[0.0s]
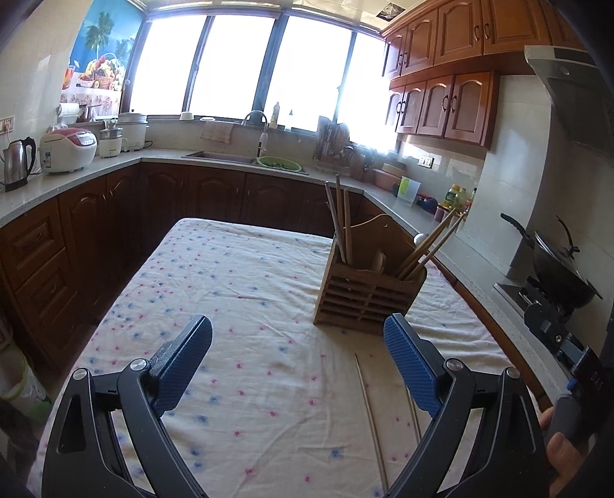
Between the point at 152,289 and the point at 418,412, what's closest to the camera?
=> the point at 418,412
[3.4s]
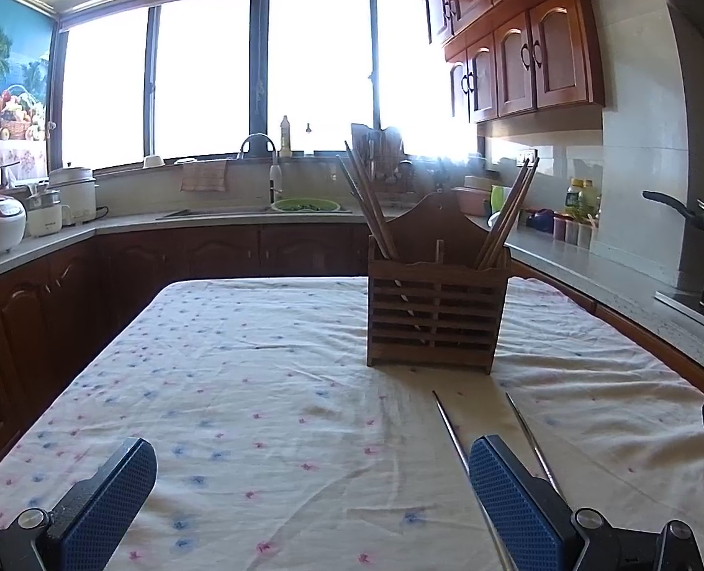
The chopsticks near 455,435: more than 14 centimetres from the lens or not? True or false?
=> true
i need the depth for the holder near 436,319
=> 39.1 centimetres
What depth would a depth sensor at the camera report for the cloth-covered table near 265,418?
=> 30.5 centimetres
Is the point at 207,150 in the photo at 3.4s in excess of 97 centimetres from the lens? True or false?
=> true
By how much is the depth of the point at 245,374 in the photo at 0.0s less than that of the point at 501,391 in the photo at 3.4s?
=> 10.2 centimetres
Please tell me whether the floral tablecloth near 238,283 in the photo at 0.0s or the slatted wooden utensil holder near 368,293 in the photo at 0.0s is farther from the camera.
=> the floral tablecloth
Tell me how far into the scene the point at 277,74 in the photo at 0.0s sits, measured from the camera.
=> 161.5 centimetres
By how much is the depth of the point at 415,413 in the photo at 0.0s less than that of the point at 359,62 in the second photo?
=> 175.7 centimetres
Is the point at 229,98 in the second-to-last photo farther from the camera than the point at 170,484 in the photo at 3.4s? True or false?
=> true
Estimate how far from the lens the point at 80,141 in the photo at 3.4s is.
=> 183.4 centimetres
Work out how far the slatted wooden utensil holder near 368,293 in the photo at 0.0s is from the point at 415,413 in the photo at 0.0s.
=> 19.4 centimetres
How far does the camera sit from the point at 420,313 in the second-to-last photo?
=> 44.5 centimetres
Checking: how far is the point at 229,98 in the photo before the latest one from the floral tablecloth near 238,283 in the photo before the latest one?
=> 193.3 centimetres
